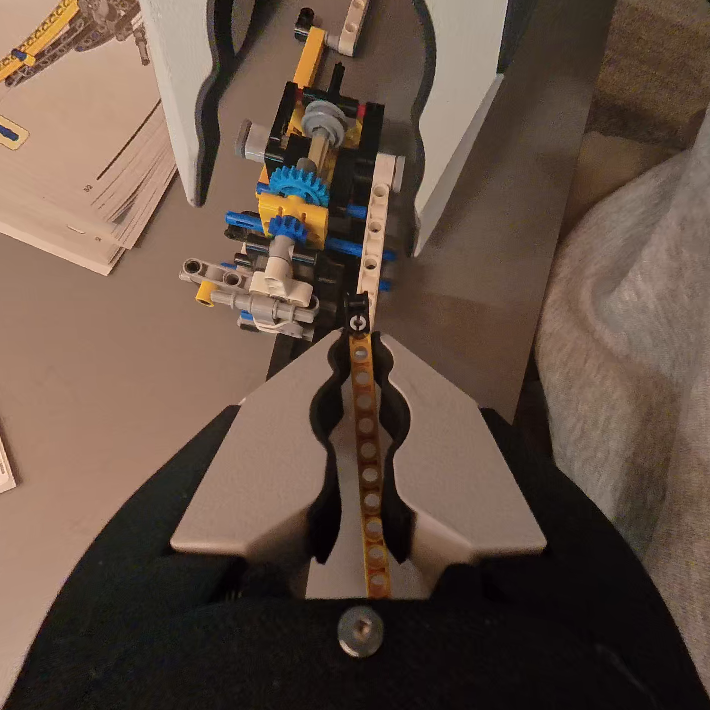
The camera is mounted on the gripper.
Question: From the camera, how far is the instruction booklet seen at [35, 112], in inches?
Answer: 7.7 in

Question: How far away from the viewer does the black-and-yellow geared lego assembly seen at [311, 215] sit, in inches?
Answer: 5.5 in

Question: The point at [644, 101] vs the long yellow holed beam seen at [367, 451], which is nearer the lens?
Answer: The long yellow holed beam seen at [367, 451]

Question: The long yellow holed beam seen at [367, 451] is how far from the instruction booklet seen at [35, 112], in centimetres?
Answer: 22.9 cm

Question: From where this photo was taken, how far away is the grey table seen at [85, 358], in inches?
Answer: 7.0 in

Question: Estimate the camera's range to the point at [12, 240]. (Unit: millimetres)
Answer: 185 mm

